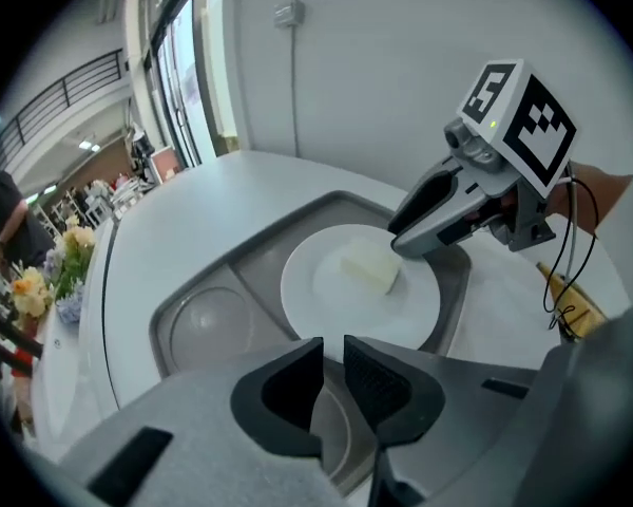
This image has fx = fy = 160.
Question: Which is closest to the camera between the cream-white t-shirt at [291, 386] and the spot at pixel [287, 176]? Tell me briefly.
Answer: I'd need a view that shows the cream-white t-shirt, and this one doesn't.

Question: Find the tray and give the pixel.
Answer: [250, 242]

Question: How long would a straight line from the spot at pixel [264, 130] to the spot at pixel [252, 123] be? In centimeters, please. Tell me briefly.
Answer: The distance from the spot at pixel [264, 130] to the spot at pixel [252, 123] is 8.5 cm.

